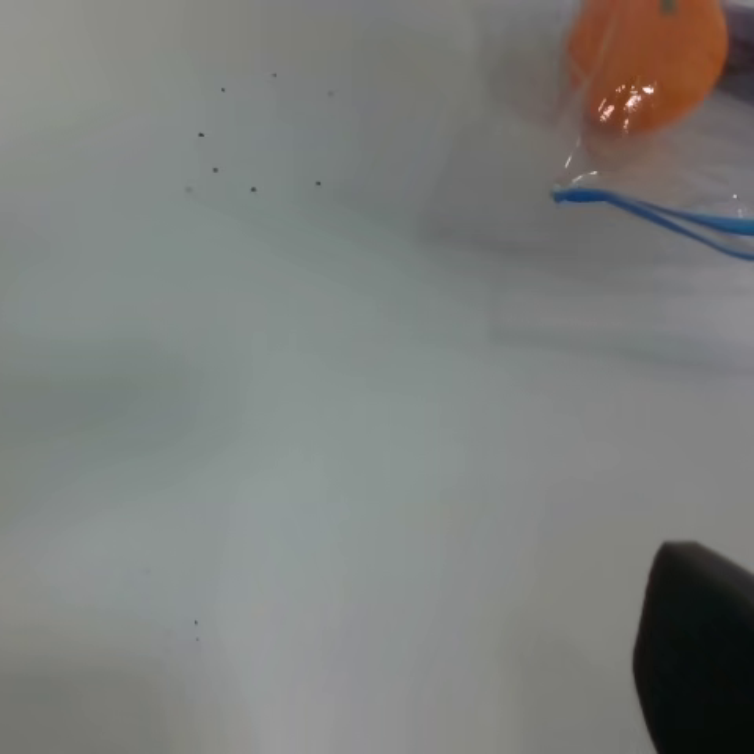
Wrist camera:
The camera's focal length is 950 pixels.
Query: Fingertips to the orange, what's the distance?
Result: 450 mm, roughly.
